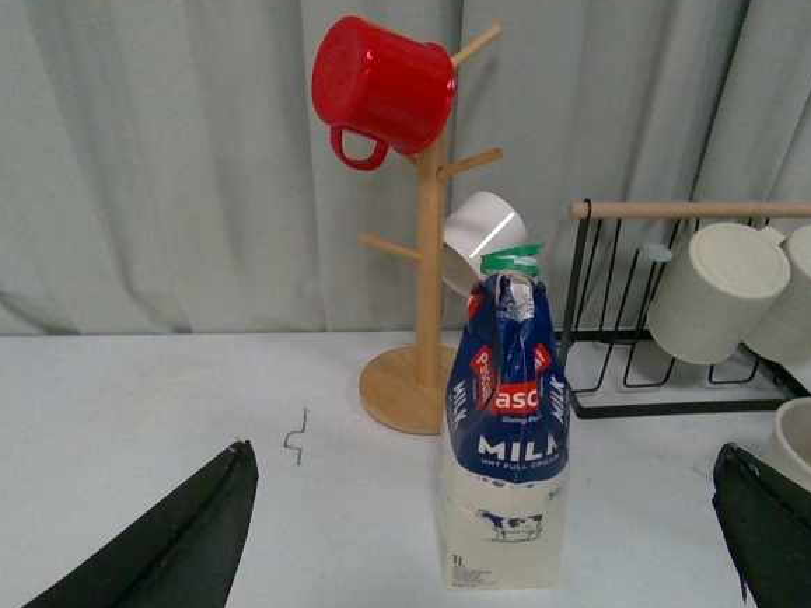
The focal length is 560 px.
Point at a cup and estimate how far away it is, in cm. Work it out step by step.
Pixel: (722, 285)
Edges: (670, 352), (763, 229)
Apparent size = sqrt((763 - 670)^2 + (352 - 229)^2) = 154 px
Real size ≈ 11.9 cm
Distance = focal length * real size / apparent size = 560 * 11.9 / 154 = 43.3 cm
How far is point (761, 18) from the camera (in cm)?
44.5
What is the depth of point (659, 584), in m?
0.36
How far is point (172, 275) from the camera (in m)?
0.55
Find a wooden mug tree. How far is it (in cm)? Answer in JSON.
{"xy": [404, 383], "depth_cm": 51.7}
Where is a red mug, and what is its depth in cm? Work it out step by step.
Pixel: (383, 83)
Edges: (313, 78), (444, 122)
Apparent size = sqrt((444 - 313)^2 + (122 - 78)^2) = 138 px
Real size ≈ 8.9 cm
Distance = focal length * real size / apparent size = 560 * 8.9 / 138 = 36.1 cm
